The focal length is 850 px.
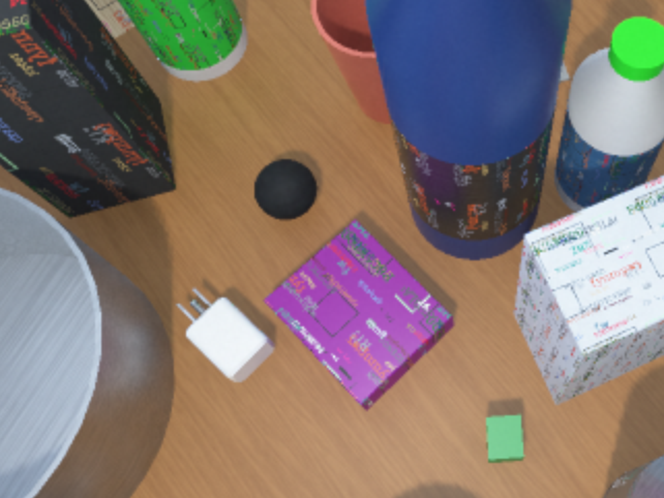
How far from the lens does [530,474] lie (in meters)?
0.505

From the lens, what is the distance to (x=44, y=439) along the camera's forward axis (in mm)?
561

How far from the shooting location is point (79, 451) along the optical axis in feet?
1.485

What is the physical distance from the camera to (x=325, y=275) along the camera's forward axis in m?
0.538

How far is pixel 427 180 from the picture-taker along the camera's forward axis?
448 mm

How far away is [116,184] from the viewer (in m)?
0.579

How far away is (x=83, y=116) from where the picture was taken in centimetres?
49.7

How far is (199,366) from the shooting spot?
0.562 metres
